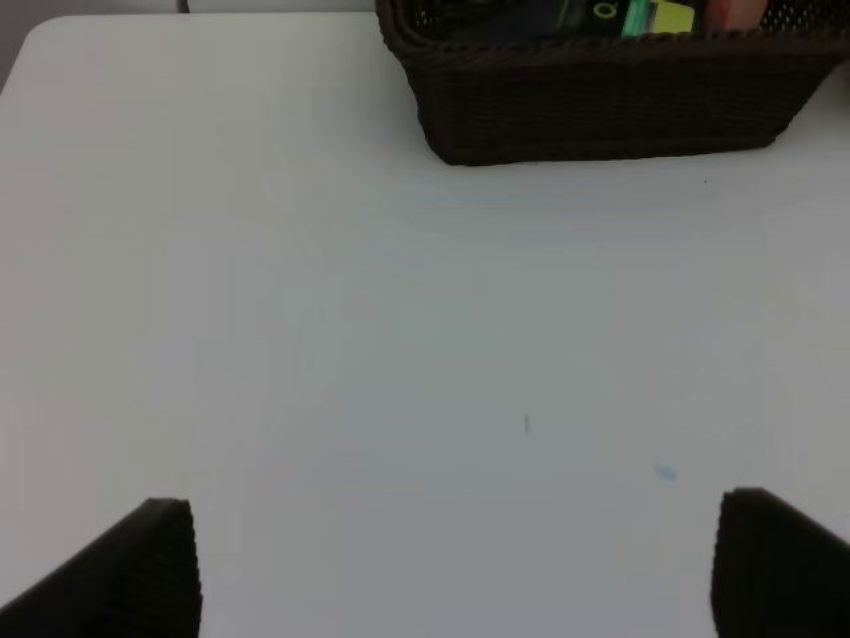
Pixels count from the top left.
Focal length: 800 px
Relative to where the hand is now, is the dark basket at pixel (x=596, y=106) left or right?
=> right
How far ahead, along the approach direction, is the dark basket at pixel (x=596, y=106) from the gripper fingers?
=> approx. 40 cm
